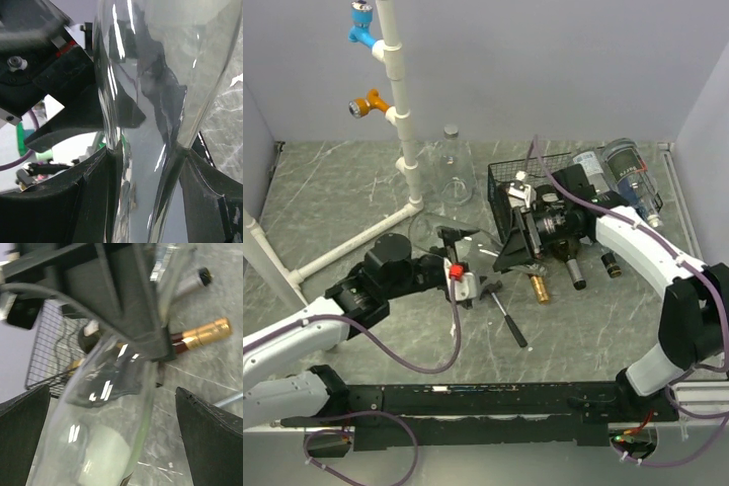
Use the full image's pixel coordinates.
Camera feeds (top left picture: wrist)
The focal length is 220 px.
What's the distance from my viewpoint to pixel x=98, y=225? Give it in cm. 10.4 cm
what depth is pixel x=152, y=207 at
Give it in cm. 11.9 cm
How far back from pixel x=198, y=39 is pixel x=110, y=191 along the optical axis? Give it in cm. 3.9 cm
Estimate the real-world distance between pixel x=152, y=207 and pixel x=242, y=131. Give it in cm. 24.0 cm
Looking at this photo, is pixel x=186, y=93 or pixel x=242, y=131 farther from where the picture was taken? pixel x=242, y=131
